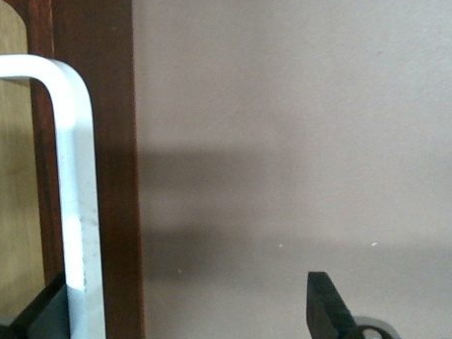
how far should the hand go to the side and up or down to be in front of the white U-shaped handle
I need it in centimeters. No need to be exact.
Answer: 4cm to the left, then 9cm up.
